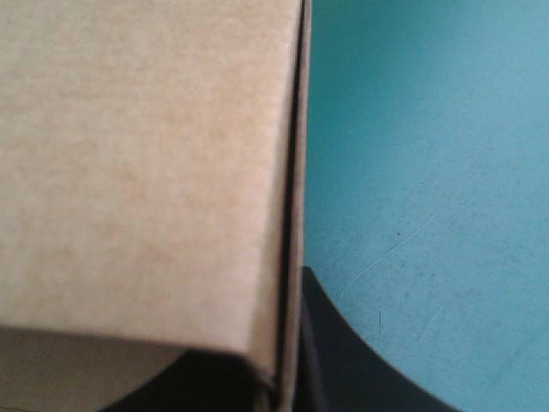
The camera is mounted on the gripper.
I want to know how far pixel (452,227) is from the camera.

~267 millimetres

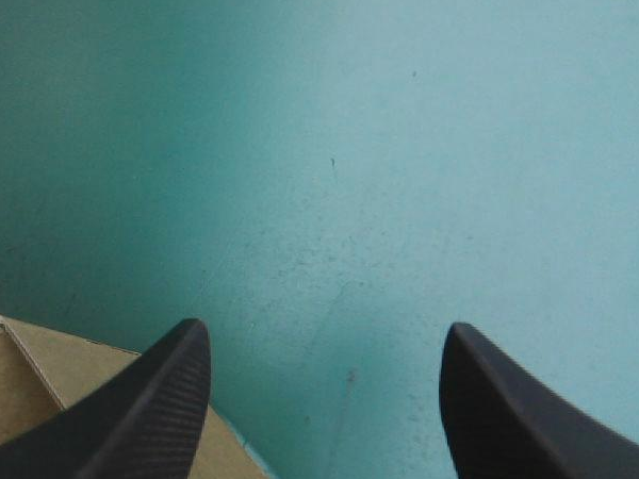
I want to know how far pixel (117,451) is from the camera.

~73 millimetres

